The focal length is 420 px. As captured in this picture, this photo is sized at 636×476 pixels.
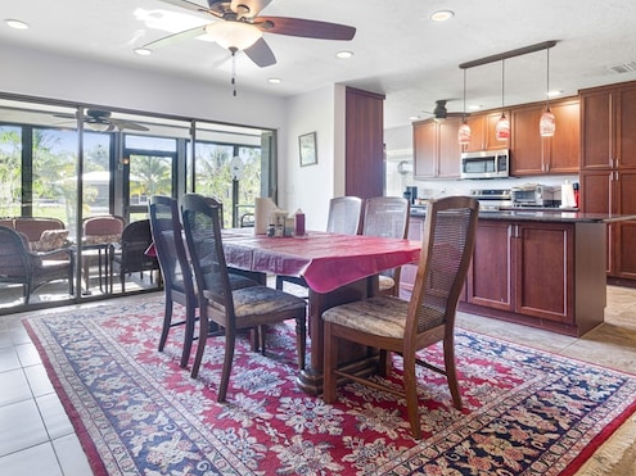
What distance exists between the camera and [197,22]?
128 inches

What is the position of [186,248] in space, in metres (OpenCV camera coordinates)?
(-0.78, 0.06, 2.46)

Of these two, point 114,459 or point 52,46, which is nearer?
point 114,459

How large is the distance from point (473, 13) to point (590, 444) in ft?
9.32

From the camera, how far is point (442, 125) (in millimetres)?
7046

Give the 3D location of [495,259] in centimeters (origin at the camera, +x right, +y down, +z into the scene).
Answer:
(154, 19, 369)

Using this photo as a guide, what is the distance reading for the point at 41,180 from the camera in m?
4.04

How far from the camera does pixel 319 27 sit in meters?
2.50

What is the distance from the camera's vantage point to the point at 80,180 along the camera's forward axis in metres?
4.20

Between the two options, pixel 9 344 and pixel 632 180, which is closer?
pixel 9 344

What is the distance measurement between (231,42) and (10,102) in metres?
2.69

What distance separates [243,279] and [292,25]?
1.65 metres

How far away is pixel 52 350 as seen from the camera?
2.80 m

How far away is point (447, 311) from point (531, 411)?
637 mm

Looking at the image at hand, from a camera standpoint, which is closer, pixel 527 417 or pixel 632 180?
pixel 527 417

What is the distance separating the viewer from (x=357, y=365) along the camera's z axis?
2.33m

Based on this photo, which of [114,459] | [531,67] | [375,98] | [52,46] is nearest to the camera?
[114,459]

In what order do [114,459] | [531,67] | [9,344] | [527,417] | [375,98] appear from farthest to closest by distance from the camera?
1. [375,98]
2. [531,67]
3. [9,344]
4. [527,417]
5. [114,459]

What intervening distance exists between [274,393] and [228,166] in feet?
12.4

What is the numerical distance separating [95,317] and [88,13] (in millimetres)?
2458

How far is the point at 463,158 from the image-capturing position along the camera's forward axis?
22.2 ft

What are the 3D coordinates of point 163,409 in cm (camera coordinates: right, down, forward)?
(-76, 84, 203)

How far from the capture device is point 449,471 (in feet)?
5.24
